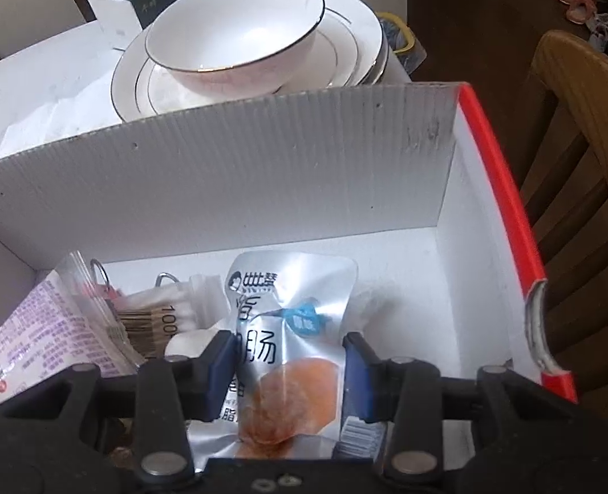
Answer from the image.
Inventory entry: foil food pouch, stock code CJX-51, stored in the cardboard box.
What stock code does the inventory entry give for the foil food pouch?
CJX-51
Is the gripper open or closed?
The gripper is open, with its two fingers held apart.
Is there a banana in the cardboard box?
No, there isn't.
Roughly how far is the silver foil sausage pouch near (x=286, y=348) from the red-edged white cardboard box near (x=209, y=171) in the actual scene? Answer in a sentence.
They're about 96 mm apart.
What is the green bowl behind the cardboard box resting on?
The bowl is white, not green; it rests on plates.
